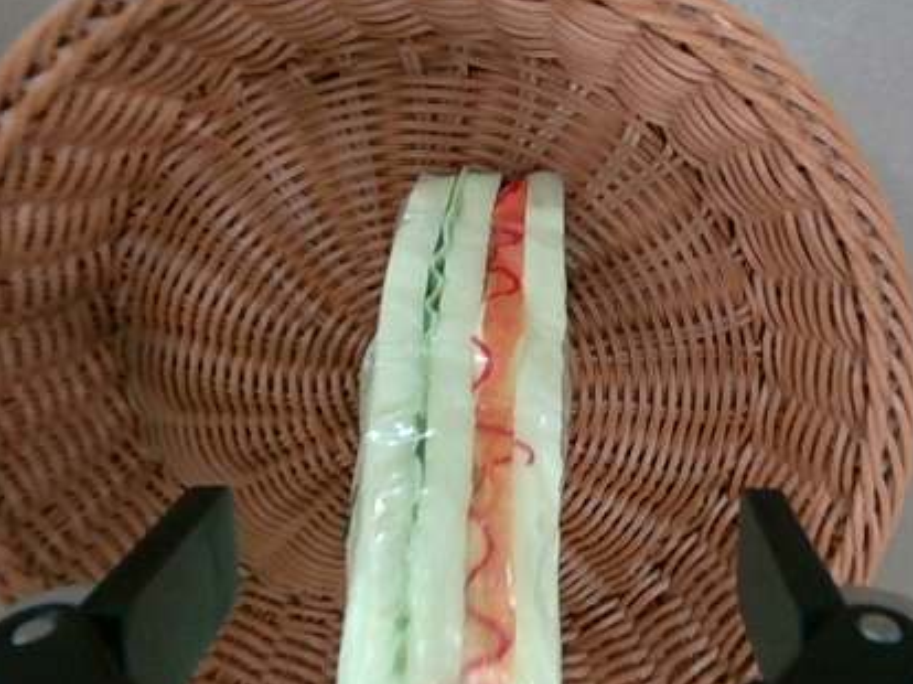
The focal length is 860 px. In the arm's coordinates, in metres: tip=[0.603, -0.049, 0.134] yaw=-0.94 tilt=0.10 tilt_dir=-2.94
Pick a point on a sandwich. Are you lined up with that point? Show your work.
Sandwich: pixel (466, 460)
Spot straight below the gripper: (518, 370)
Error right in the image ~ -0.012 m
Error up in the image ~ -0.015 m
Image right, in the arm's axes = (cos(yaw), sin(yaw)) = (cos(-0.94), sin(-0.94)) = (0.590, -0.808)
Image up, in the arm's axes = (-sin(yaw), cos(yaw)) = (0.808, 0.590)
Move = error right * image right + error up * image up = -0.012 * (0.590, -0.808) + (-0.015) * (0.808, 0.590) = (-0.019, 0.001) m
Goal = tip + move = (0.603, -0.049) + (-0.019, 0.001) = (0.584, -0.048) m
Length of the move = sqrt((-0.019)**2 + 0.001**2) = 0.019 m
Lined up (within 0.02 m)? 0.019 < 0.02, so yes
